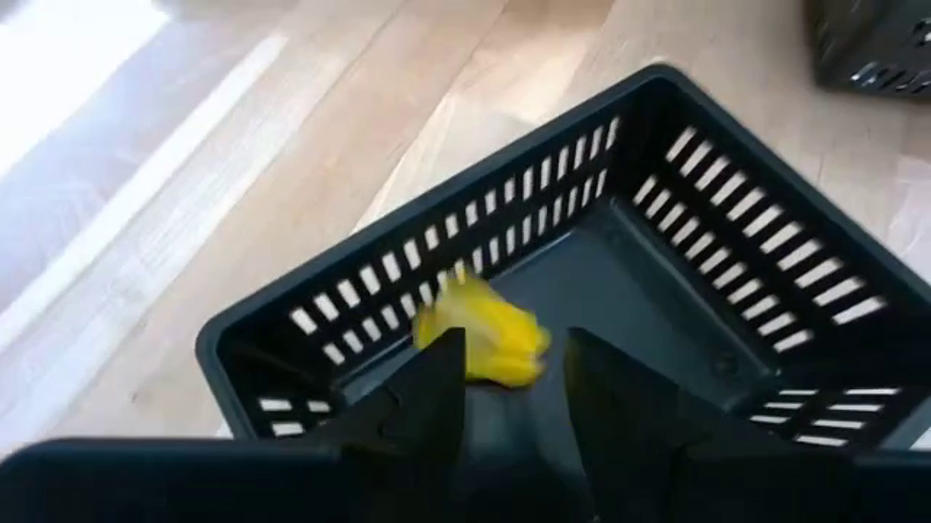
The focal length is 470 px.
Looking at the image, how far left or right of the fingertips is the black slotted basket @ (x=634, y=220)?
Around 5.3 cm right.
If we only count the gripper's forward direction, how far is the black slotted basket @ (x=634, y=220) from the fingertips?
Estimated 7.9 cm.
